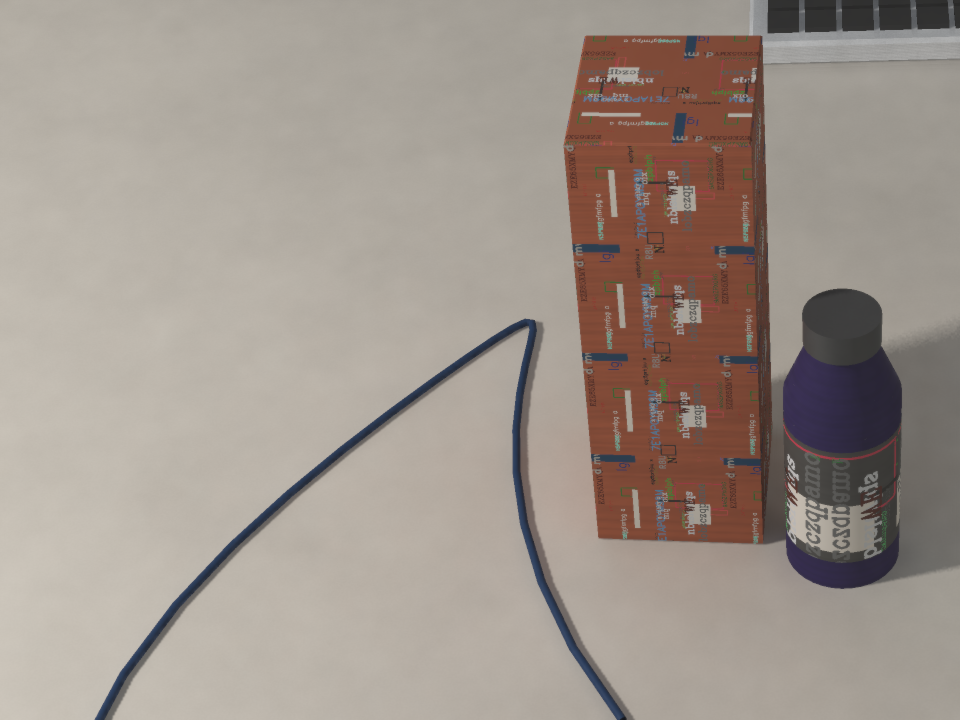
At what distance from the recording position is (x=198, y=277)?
1.22 metres

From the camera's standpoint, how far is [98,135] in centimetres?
131.5

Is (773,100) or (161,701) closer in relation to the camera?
(161,701)

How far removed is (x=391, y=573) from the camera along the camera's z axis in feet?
3.45

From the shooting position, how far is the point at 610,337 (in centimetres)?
98.2

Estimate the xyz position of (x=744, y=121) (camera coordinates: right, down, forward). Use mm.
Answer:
(96, -87, 924)

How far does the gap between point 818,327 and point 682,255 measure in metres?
0.06

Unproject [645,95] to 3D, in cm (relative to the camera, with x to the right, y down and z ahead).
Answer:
(6.2, -9.8, 94.3)

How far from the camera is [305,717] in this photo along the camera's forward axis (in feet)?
3.27

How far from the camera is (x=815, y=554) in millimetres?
1014

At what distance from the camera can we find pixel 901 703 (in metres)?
0.97

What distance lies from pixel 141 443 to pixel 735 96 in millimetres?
339

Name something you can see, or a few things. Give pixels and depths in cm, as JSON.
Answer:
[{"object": "box", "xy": [673, 283], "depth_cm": 96.0}]

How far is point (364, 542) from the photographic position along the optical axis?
42.03 inches

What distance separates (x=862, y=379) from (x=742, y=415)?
0.06 meters

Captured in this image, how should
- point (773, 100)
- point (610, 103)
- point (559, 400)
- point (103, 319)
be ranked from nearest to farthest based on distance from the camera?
1. point (610, 103)
2. point (559, 400)
3. point (103, 319)
4. point (773, 100)

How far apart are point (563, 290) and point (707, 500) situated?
0.18m

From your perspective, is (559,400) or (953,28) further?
(953,28)
